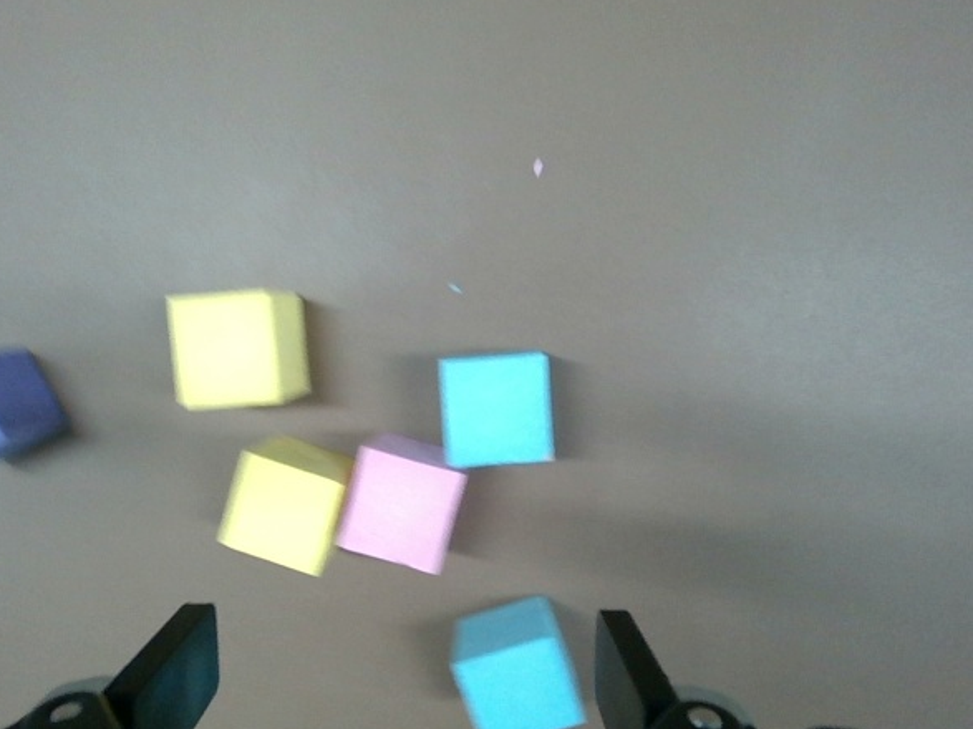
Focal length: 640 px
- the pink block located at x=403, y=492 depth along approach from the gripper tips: 21 centimeters
